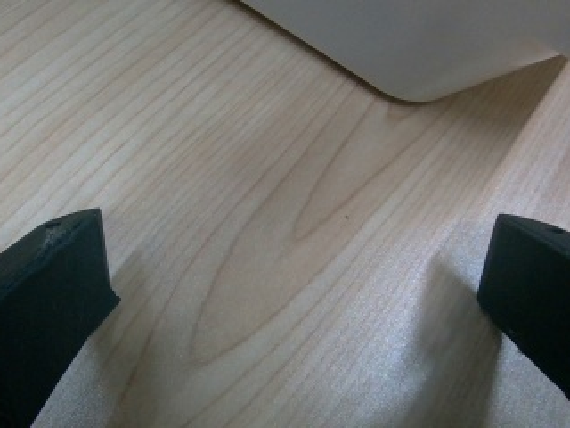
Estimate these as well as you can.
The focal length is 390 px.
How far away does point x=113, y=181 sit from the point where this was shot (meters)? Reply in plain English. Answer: The distance between the lens and point x=113, y=181 is 0.11 m.
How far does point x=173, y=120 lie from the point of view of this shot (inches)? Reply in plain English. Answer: Point x=173, y=120 is at a depth of 5 in.
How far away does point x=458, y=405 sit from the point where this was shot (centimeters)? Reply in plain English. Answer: Along the camera's viewing axis, point x=458, y=405 is 9 cm out.
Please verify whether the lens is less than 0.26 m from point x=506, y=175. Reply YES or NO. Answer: YES
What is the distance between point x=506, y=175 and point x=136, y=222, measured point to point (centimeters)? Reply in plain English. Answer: Measured point to point, point x=506, y=175 and point x=136, y=222 are 10 cm apart.
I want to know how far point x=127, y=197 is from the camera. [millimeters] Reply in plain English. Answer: The distance from the camera to point x=127, y=197 is 104 mm.
